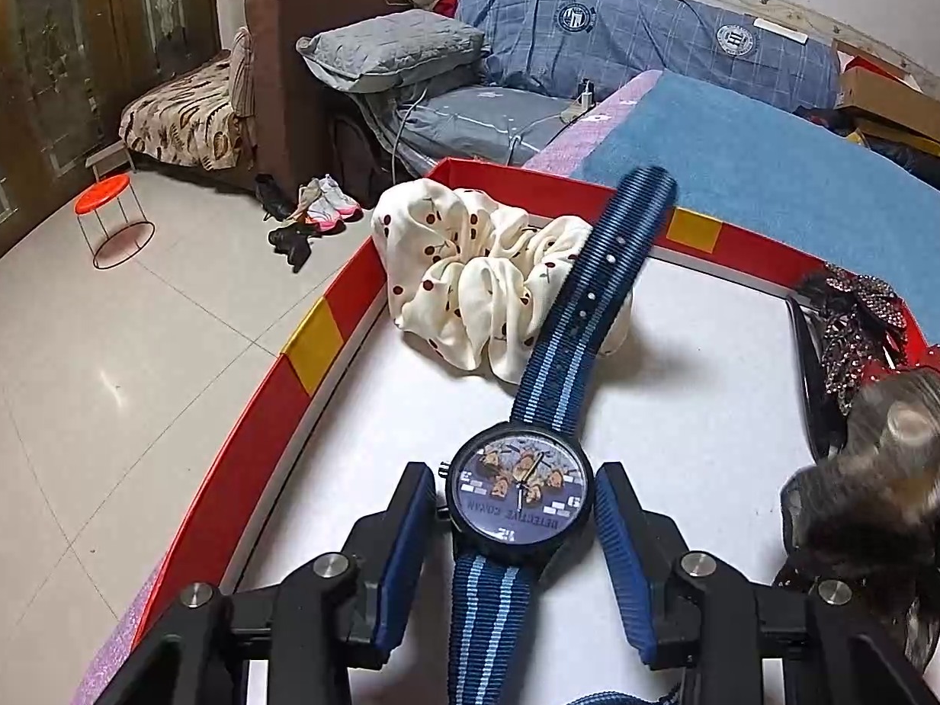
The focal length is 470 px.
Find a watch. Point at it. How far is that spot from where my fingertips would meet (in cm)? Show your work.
Where the fingertips would meet: at (515, 478), depth: about 13.1 cm
Watch: at (518, 492), depth: about 11.0 cm
Forward = object depth - fingertip depth = 11.0 - 13.1 = -2.1 cm
Right of the fingertips: about 0.1 cm
Down from the fingertips: about -0.2 cm
Straight-line distance = sqrt(forward^2 + right^2 + down^2) = sqrt((-2.1)^2 + 0.1^2 + (-0.2)^2) = 2.1 cm
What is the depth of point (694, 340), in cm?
17.5
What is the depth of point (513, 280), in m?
0.136
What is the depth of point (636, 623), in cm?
7.1
